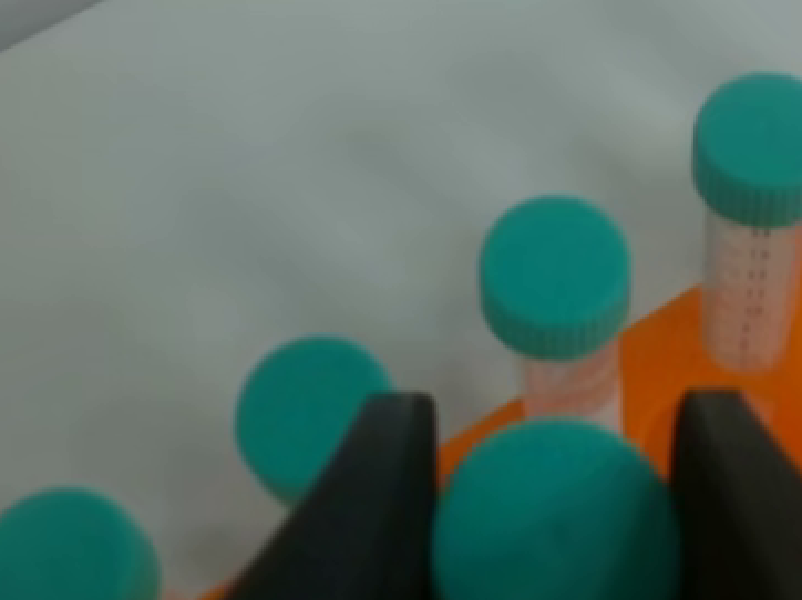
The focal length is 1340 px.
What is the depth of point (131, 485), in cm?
31.3
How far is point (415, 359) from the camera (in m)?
0.33
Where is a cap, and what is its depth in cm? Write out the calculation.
Pixel: (554, 559)
Opposite edges: (433, 551), (679, 551)
Apparent size = 679 − 433 = 246 px
Actual size ≈ 1.9 cm
Distance = focal length × actual size ÷ apparent size = 1340 × 1.9 ÷ 246 = 10.3 cm
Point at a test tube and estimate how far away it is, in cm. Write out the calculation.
Pixel: (554, 264)
Opposite edges: (484, 314), (625, 314)
Apparent size = 625 − 484 = 141 px
Actual size ≈ 2.0 cm
Distance = focal length × actual size ÷ apparent size = 1340 × 2.0 ÷ 141 = 19.0 cm
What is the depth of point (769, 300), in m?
0.23
